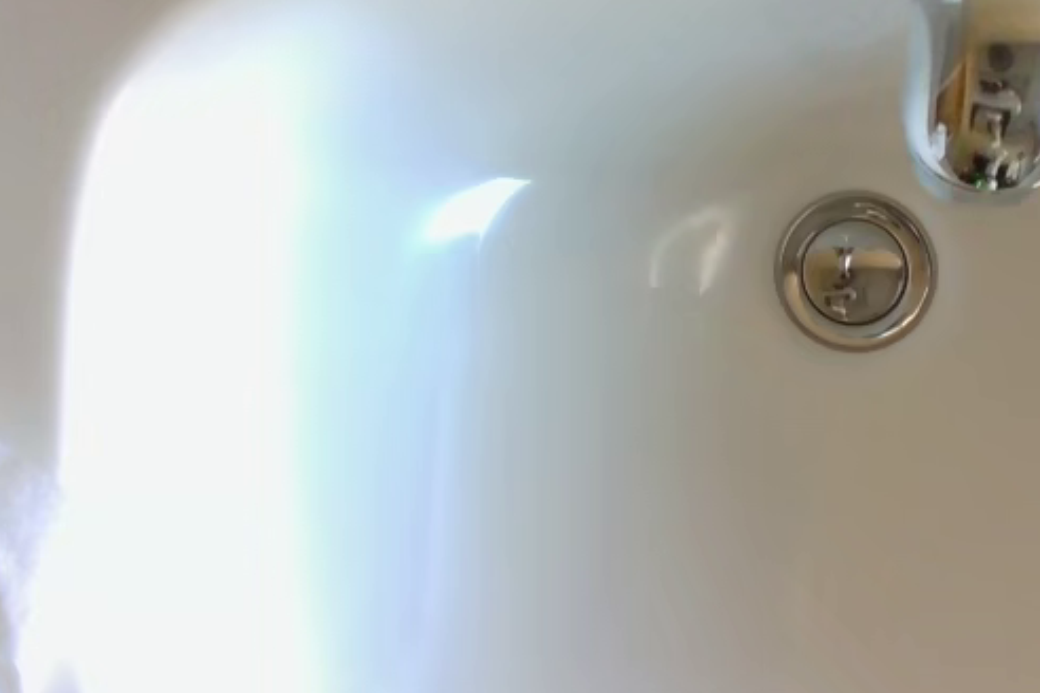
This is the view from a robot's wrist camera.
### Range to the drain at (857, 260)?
Approximately 43.6 centimeters.

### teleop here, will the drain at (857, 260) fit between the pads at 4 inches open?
yes

